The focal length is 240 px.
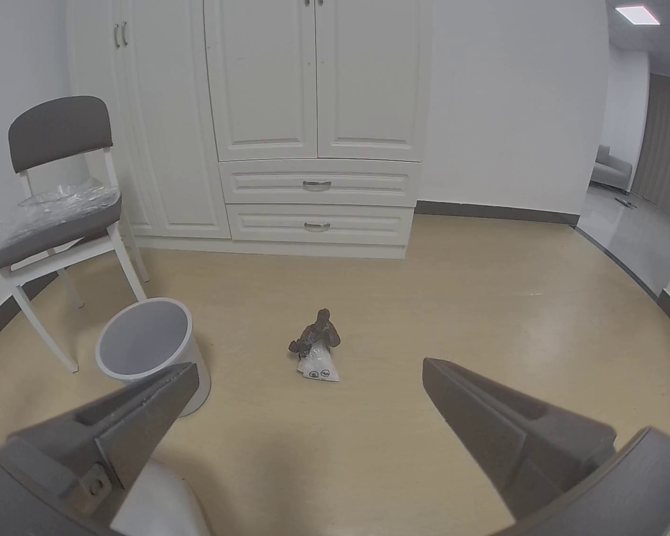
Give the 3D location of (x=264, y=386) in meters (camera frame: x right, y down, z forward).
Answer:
(-0.181, 0.318, 0.605)

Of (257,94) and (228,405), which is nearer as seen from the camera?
(228,405)

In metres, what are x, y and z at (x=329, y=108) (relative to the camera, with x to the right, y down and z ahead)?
(-0.008, -0.549, 0.746)

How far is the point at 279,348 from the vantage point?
0.712 metres

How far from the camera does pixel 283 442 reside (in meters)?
0.492

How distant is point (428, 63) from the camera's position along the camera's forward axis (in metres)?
0.643

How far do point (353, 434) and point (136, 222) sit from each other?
4.357 feet

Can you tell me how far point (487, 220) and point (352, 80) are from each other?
1320 mm

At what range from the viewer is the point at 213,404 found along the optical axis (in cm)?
54.2

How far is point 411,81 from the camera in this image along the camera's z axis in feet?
2.242

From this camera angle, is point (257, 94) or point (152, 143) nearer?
point (257, 94)

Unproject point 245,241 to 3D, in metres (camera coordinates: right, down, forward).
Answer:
(-0.410, -0.118, 1.072)

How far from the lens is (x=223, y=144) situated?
80.7 centimetres

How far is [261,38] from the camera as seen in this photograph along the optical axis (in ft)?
1.932

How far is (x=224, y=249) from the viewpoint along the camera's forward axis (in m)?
1.098

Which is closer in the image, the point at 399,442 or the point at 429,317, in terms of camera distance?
the point at 399,442

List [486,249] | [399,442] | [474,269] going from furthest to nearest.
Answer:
[486,249] → [474,269] → [399,442]

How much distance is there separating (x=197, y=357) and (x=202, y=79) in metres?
0.921

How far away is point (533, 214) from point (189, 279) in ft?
7.231

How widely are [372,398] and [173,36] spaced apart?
135.6 centimetres

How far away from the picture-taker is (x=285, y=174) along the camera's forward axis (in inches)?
34.83

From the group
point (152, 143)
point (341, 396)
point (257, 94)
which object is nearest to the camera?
point (341, 396)

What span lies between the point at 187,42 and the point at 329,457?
1334mm
